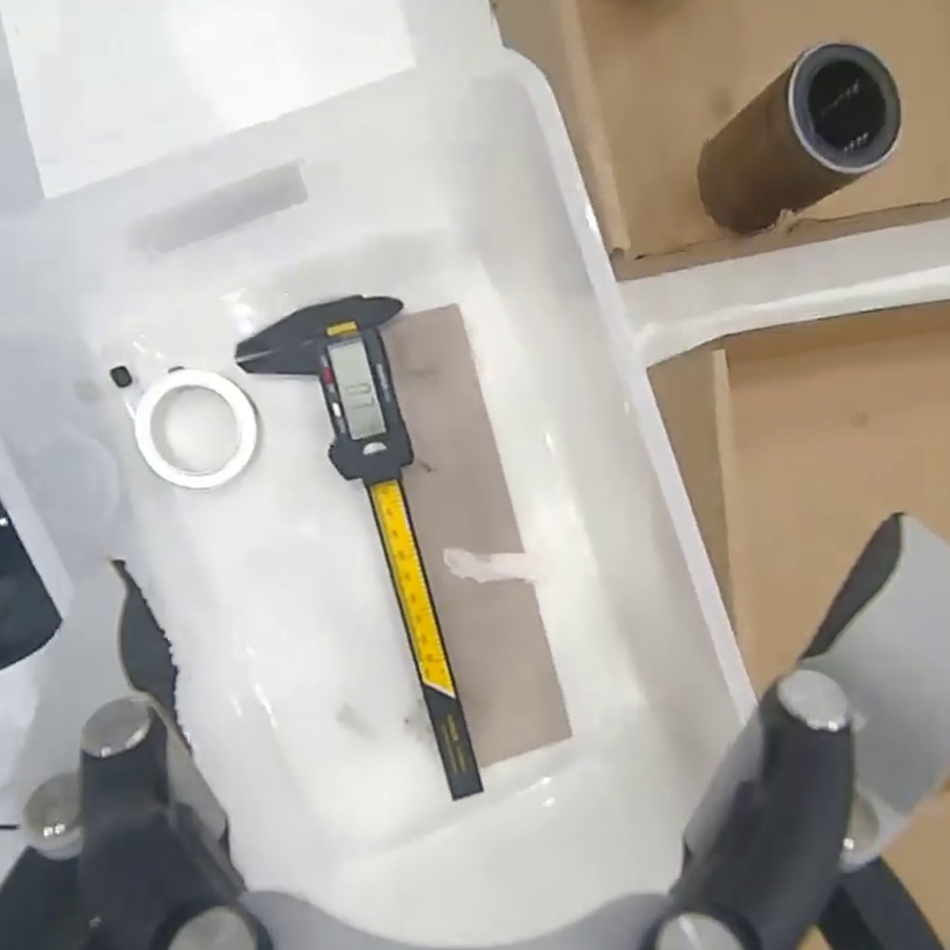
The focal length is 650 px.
[INFO] the dark metal cylinder at column 803, row 137 width estimate: 5.0 centimeters.
[INFO] depth at the dark metal cylinder at column 803, row 137: 23.2 centimeters.
[INFO] range to the digital caliper at column 393, row 516: 28.7 centimeters.
